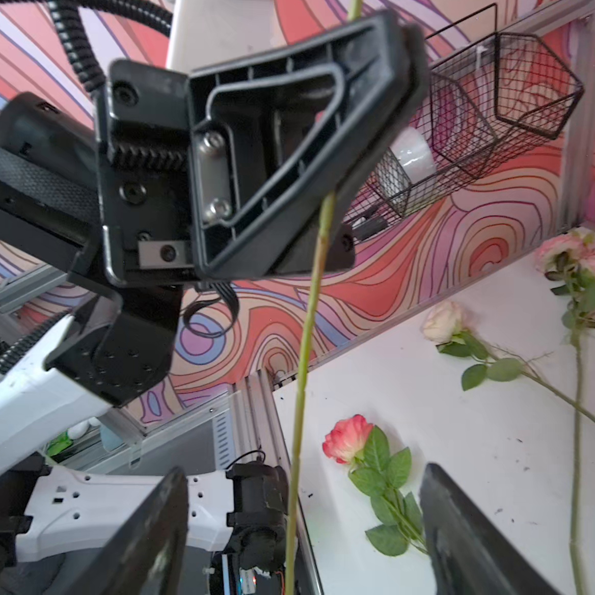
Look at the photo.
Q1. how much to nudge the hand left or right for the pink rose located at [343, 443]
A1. Right by 2.3 in.

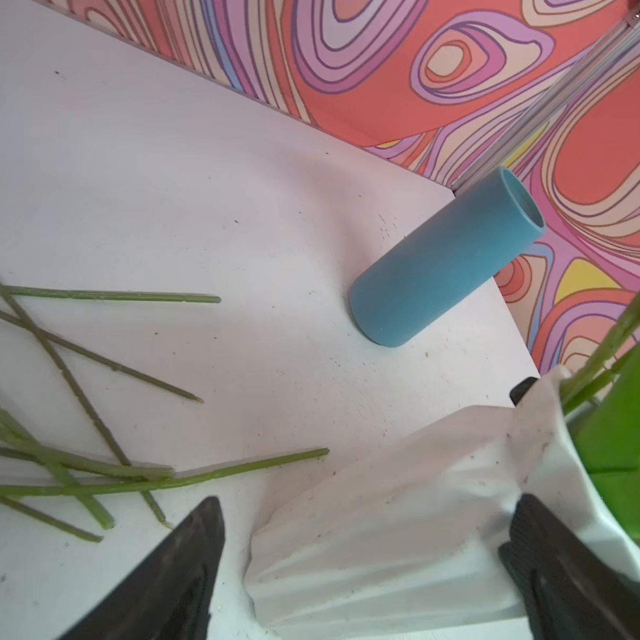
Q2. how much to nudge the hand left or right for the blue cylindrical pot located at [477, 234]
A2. Right by 4.0 in.

